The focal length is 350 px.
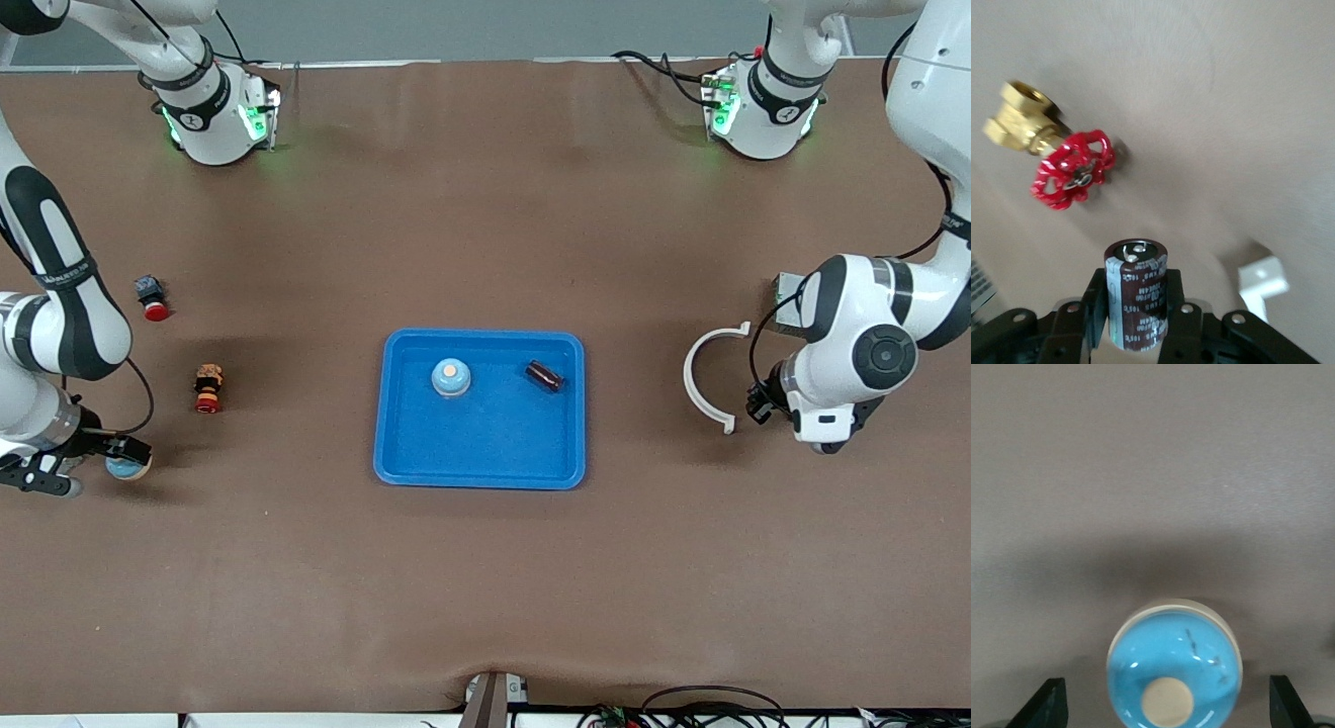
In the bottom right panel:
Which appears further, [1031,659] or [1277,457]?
[1031,659]

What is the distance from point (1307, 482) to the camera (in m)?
0.157

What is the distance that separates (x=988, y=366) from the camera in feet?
0.579

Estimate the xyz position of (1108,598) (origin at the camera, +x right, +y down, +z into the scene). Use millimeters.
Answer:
(-22, 26, 174)

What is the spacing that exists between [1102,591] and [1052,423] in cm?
8.5

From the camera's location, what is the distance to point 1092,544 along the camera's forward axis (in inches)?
6.82

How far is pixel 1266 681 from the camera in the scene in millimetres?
164

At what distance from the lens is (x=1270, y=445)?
15.9cm

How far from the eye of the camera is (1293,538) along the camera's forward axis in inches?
6.27

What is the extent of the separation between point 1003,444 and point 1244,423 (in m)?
0.117

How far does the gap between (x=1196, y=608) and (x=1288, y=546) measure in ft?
0.175

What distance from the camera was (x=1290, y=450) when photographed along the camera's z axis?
0.158 metres

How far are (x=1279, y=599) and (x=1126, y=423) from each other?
112 mm

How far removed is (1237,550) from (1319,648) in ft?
0.206

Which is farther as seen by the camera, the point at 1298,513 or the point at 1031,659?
the point at 1031,659

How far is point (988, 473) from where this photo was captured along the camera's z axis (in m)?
0.179

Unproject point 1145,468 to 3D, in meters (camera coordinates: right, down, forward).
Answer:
(-0.003, -0.037, 0.168)

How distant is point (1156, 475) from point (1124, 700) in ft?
0.331

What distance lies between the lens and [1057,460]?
0.174 metres

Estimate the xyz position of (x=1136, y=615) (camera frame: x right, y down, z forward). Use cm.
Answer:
(-0.7, 3.2, 16.0)

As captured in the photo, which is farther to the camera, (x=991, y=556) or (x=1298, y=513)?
(x=991, y=556)
